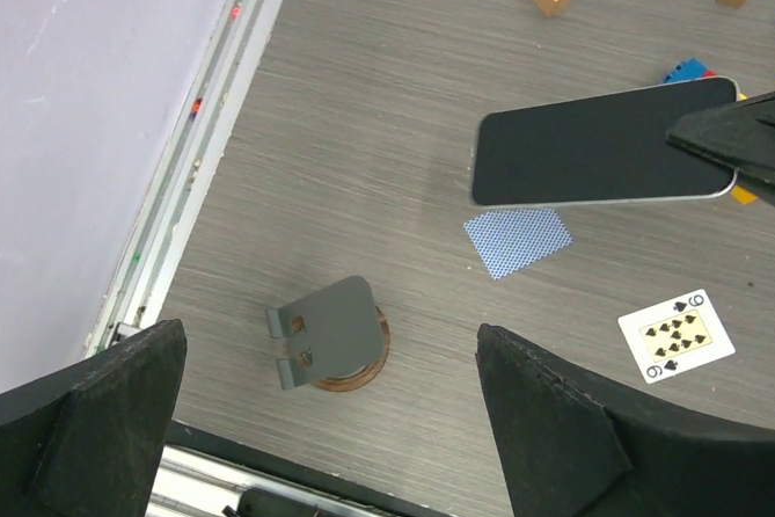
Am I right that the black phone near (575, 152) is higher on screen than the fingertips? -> Yes.
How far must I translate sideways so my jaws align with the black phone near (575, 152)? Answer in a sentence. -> In the left-right direction, the black phone near (575, 152) is displaced from the claw by 15.0 cm to the right.
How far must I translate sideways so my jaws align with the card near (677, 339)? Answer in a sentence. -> In the left-right direction, the card near (677, 339) is displaced from the claw by 31.3 cm to the right.
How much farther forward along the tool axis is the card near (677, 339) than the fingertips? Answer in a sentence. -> Moving straight along its axis, the tool tip reaches the level of the card near (677, 339) after 16.0 cm.
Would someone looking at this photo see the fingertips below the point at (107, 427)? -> No.
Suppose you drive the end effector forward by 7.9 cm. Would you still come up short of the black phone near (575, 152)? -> yes
